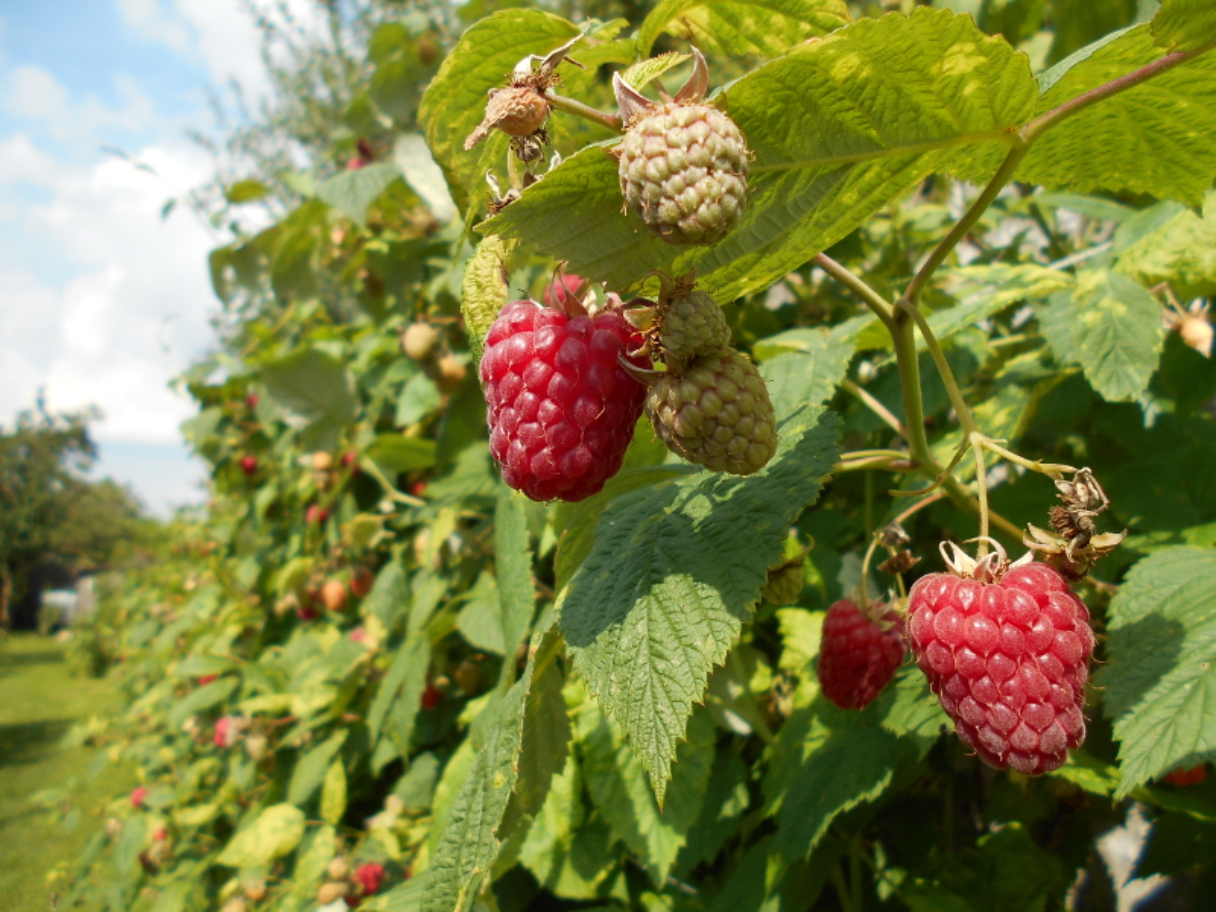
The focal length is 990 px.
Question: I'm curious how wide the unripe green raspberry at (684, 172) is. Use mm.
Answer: 15 mm

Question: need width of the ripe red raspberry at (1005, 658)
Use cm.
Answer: 2.0 cm

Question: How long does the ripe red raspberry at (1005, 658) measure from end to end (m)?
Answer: 0.029 m

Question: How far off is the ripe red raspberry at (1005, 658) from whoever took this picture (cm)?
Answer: 11.6 cm

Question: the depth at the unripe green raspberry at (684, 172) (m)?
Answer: 0.096 m

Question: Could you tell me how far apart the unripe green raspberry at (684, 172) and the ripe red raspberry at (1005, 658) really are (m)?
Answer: 0.068 m

